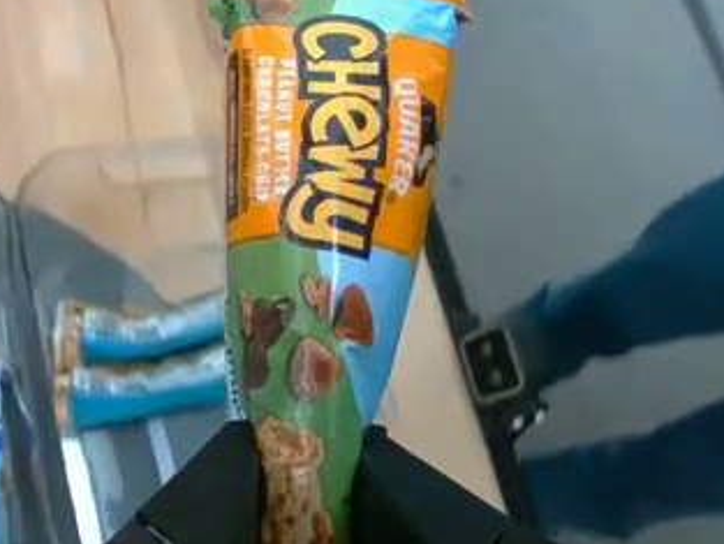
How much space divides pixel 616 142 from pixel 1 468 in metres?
1.724

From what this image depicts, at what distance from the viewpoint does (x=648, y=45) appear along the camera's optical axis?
2.056 m

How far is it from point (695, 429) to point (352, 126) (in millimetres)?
950

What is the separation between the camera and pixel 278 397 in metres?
0.097

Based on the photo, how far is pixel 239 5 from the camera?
0.361ft

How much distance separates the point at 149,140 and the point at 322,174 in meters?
0.417

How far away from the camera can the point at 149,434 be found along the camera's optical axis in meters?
0.407

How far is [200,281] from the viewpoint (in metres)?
0.463

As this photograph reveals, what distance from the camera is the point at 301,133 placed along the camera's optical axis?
0.342 ft

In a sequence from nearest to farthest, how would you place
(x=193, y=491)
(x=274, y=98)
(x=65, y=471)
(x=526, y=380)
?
(x=193, y=491)
(x=274, y=98)
(x=65, y=471)
(x=526, y=380)

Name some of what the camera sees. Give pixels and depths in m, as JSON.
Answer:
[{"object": "orange bar", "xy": [299, 508], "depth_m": 0.092}]

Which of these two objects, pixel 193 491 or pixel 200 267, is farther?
pixel 200 267

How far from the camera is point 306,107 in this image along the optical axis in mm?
105

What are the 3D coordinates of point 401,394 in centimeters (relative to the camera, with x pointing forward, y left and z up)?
(49.1, -2.3, -8.0)

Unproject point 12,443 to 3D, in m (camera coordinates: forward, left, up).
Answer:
(0.368, 0.185, -0.091)

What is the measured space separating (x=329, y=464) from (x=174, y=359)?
0.335 m

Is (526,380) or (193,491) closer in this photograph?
(193,491)

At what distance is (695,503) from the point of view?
37.85 inches
